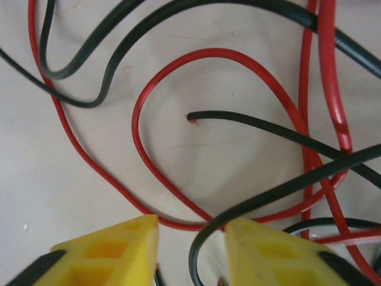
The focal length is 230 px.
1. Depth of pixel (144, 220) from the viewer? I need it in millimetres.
84 mm
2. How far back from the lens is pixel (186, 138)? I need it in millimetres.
108 mm
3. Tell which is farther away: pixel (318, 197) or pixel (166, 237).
Pixel (166, 237)
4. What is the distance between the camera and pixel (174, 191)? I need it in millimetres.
112 mm
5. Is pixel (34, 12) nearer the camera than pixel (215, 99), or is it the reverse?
Pixel (215, 99)
